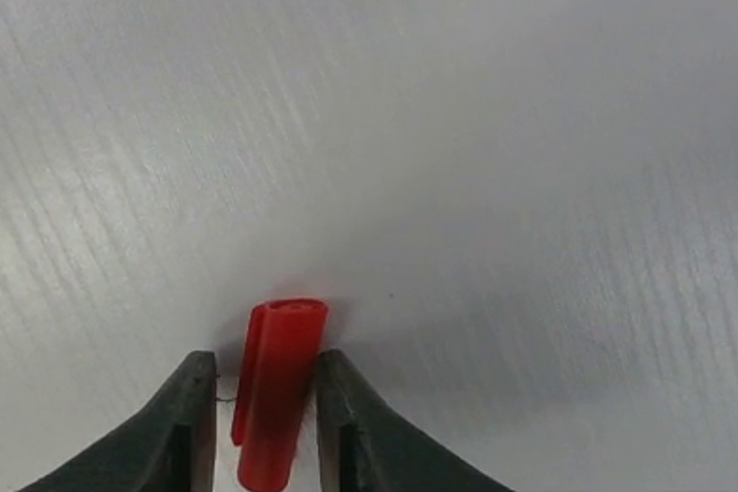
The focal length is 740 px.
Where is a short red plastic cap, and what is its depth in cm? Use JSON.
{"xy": [283, 345], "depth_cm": 14.2}
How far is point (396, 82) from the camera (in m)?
0.13
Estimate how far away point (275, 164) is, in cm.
13.9
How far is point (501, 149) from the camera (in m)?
0.13
